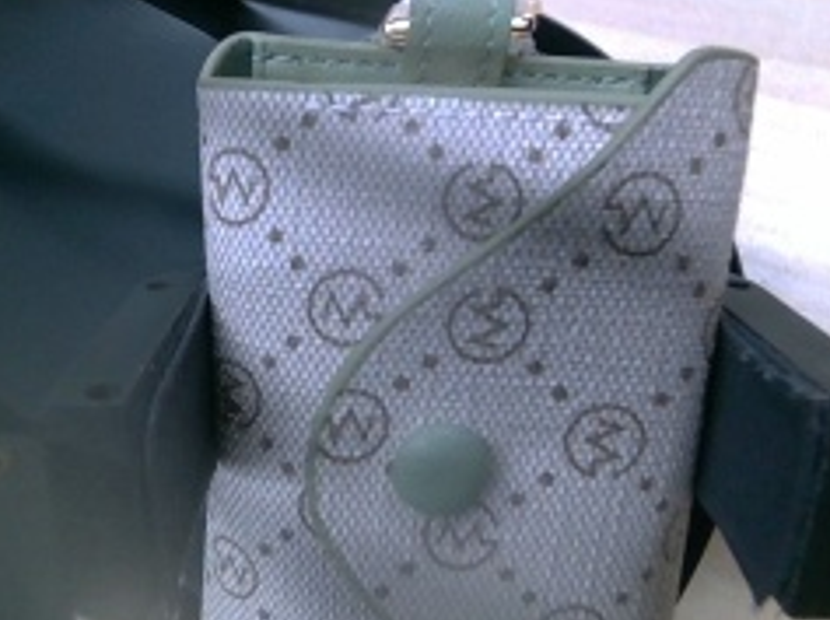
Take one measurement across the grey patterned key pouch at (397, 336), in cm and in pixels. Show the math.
Real size ≈ 5.3 cm
Endpoints: (215, 336), (709, 336)
Apparent size = 709 - 215 = 494 px
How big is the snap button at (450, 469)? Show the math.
Real size ≈ 1.1 cm
Endpoints: (390, 469), (492, 469)
Apparent size = 492 - 390 = 102 px
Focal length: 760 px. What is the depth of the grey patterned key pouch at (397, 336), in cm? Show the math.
Distance = focal length * real size / apparent size = 760 * 5.3 / 494 = 8.2 cm
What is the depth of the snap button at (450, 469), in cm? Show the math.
Distance = focal length * real size / apparent size = 760 * 1.1 / 102 = 8.2 cm
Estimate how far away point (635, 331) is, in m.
0.077
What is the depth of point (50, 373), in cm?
21.5
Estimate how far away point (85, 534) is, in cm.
6.8
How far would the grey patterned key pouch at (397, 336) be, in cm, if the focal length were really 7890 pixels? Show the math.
Distance = focal length * real size / apparent size = 7890 * 5.3 / 494 = 84.6 cm
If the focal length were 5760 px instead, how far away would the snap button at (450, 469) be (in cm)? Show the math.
Distance = focal length * real size / apparent size = 5760 * 1.1 / 102 = 62.1 cm
